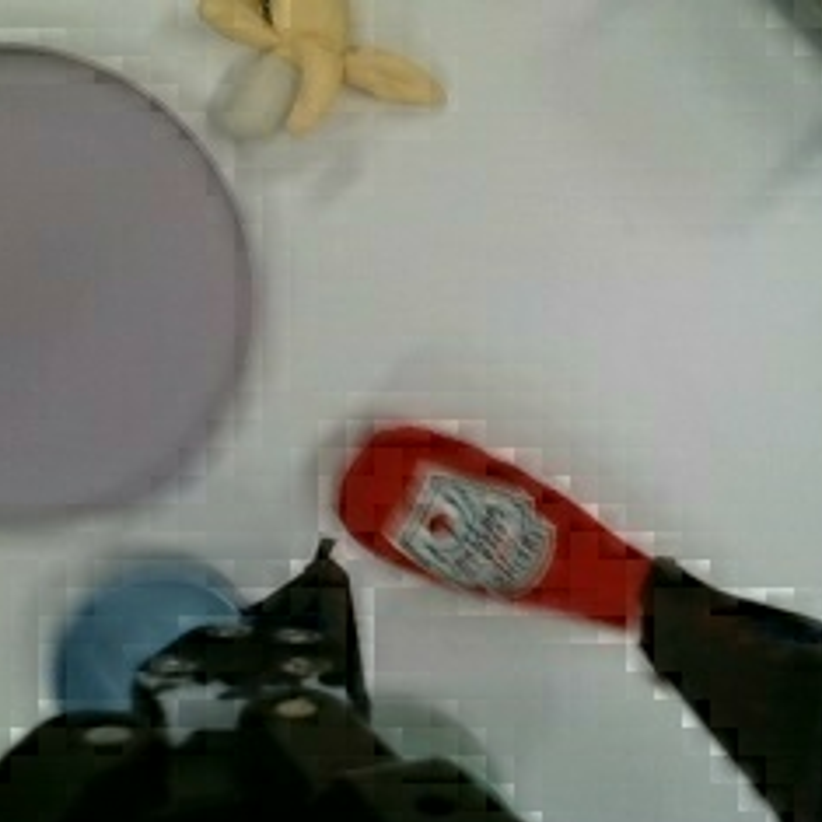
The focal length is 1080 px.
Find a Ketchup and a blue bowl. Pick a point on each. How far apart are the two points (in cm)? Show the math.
Ketchup: at (487, 533), depth ~ 54.4 cm
Blue bowl: at (138, 631), depth ~ 55.0 cm
Gap across the image ~ 18.3 cm
Depth gap = 55.0 - 54.4 = 0.6 cm
Total distance = sqrt(gap across the image**2 + depth gap**2) = sqrt(18.3**2 + 0.6**2) = 18.3 cm
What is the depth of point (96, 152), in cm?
54.6
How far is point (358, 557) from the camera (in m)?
0.571
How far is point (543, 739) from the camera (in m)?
0.568
